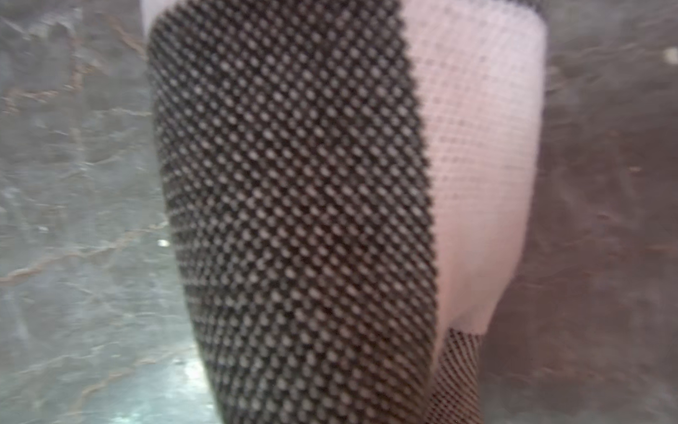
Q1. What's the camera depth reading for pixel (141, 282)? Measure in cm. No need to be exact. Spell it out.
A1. Twelve centimetres.

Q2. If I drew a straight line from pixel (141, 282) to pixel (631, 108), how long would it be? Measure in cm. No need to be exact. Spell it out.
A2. Twenty centimetres.

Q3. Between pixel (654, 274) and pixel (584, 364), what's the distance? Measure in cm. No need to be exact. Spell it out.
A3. Four centimetres.

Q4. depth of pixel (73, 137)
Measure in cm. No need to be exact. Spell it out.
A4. Twelve centimetres.

